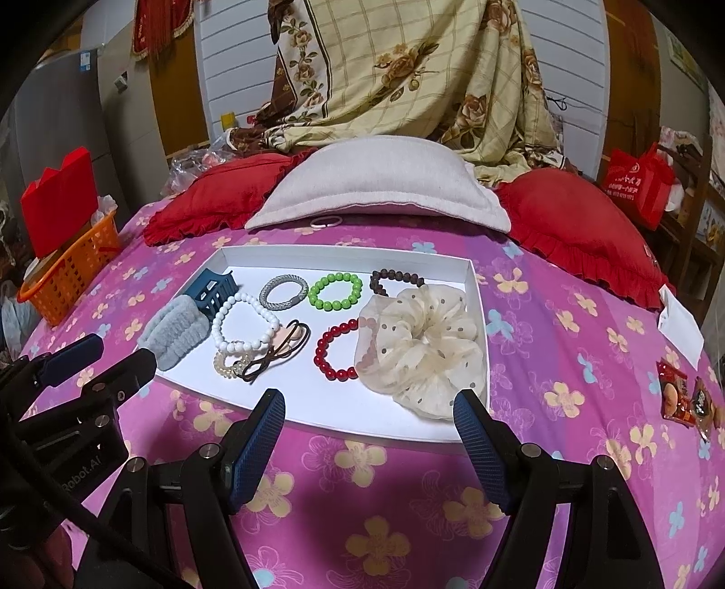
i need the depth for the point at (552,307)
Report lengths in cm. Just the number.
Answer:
27.6
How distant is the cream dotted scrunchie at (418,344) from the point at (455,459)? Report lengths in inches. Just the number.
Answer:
3.7
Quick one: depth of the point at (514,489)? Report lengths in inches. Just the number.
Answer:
2.4
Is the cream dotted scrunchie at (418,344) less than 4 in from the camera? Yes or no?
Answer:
No
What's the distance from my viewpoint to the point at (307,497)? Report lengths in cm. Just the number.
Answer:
16.6
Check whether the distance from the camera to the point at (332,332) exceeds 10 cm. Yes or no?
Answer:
Yes
